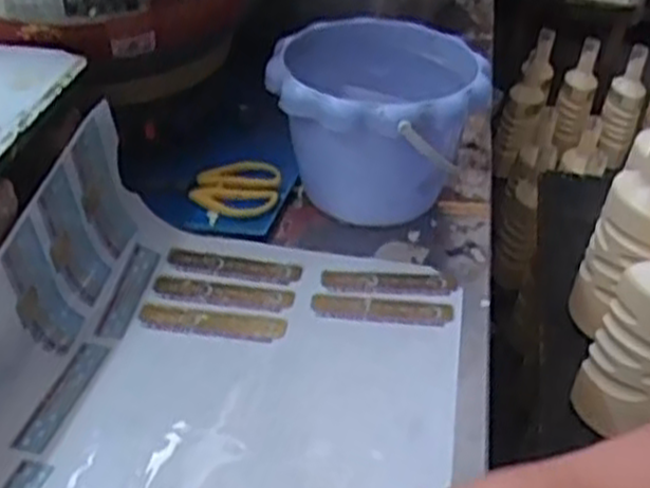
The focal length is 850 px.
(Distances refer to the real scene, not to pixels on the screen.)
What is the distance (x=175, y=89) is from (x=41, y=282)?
8.22 inches

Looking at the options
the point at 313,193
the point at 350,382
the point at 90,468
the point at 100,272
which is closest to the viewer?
the point at 90,468

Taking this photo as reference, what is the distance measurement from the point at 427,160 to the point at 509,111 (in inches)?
54.10

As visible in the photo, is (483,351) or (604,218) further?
(604,218)

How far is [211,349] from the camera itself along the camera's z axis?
526mm

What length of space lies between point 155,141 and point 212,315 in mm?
173

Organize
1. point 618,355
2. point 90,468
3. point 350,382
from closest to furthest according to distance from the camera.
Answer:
point 90,468 < point 350,382 < point 618,355

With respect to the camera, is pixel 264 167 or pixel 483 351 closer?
pixel 483 351

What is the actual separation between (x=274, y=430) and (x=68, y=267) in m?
0.167

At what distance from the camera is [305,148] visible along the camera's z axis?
59.8cm

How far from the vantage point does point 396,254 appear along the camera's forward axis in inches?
23.91

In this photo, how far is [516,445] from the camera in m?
1.295

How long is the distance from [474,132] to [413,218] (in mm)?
164

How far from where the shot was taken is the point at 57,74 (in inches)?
19.81

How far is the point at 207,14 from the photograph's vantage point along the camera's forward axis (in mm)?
594

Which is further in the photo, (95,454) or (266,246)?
(266,246)

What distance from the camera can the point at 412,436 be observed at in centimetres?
47.4

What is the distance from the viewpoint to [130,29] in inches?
21.39

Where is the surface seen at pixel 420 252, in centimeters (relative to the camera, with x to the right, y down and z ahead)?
(6.9, 0.6, 61.0)

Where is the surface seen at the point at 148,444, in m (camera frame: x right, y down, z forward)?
(-0.094, 0.107, 0.460)

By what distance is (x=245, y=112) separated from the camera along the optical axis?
741 millimetres

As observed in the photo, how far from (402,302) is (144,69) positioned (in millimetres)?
239

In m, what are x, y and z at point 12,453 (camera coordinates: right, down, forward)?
(-0.165, 0.111, 0.457)
